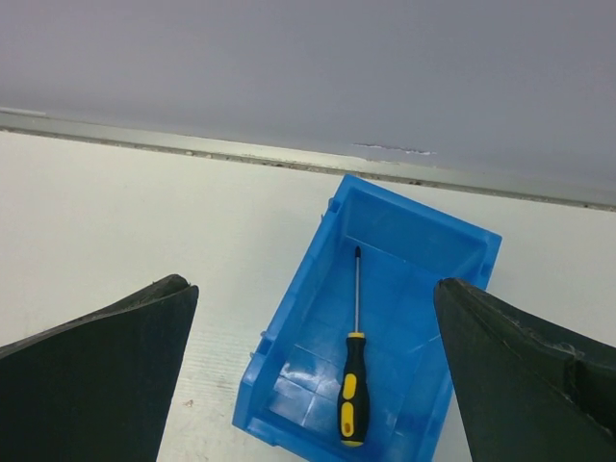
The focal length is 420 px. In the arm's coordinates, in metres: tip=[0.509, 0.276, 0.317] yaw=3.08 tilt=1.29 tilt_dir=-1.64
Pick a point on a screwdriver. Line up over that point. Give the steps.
Screwdriver: at (353, 397)
Spot straight below the gripper: (311, 367)
Gap right in the picture: about 0.039 m
Gap up in the picture: about -0.030 m
Picture right, in the arm's axes = (cos(yaw), sin(yaw)) = (cos(3.08), sin(3.08)) = (-0.998, 0.062)
Picture up, in the arm's axes = (-sin(yaw), cos(yaw)) = (-0.062, -0.998)
Move = gap right * picture right + gap up * picture up = 0.039 * (-0.998, 0.062) + (-0.030) * (-0.062, -0.998) = (-0.037, 0.032) m
New position = tip + move = (0.509, 0.276) + (-0.037, 0.032) = (0.472, 0.308) m
Length of the move = sqrt((-0.037)^2 + 0.032^2) = 0.049 m
Lined up before the move (within 0.02 m)? 0.049 >= 0.02, so no
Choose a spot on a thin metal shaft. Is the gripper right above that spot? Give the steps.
Thin metal shaft: at (356, 260)
Spot straight below the gripper: (311, 367)
Gap right in the picture: about 0.049 m
Gap up in the picture: about 0.113 m
Picture right, in the arm's axes = (cos(yaw), sin(yaw)) = (cos(3.08), sin(3.08)) = (-0.998, 0.062)
Picture up, in the arm's axes = (-sin(yaw), cos(yaw)) = (-0.062, -0.998)
Move = gap right * picture right + gap up * picture up = 0.049 * (-0.998, 0.062) + 0.113 * (-0.062, -0.998) = (-0.056, -0.110) m
New position = tip + move = (0.509, 0.276) + (-0.056, -0.110) = (0.453, 0.166) m
Length of the move = sqrt((-0.056)^2 + (-0.110)^2) = 0.123 m
Lined up (within 0.02 m)? 0.123 >= 0.02, so no
